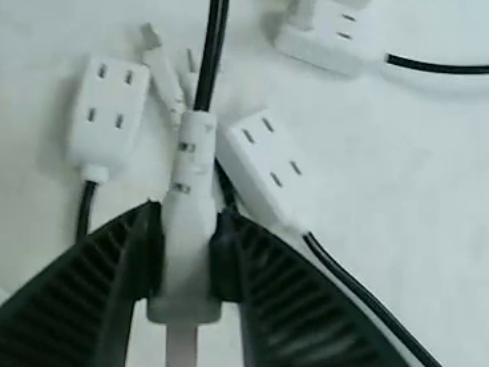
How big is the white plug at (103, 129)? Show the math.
Actual span: about 5.6 cm
Edges: (91, 180), (120, 59)
Span in pixels = sqrt((120 - 91)^2 + (180 - 59)^2) = 124 px
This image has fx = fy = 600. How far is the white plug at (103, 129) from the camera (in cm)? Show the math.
Distance = focal length * actual span / span in pixels = 600 * 5.6 / 124 = 27.1 cm
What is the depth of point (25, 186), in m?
0.25
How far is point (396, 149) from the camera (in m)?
0.30
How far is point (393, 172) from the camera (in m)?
0.29
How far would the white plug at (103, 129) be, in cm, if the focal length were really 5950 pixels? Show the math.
Distance = focal length * actual span / span in pixels = 5950 * 5.6 / 124 = 268.7 cm
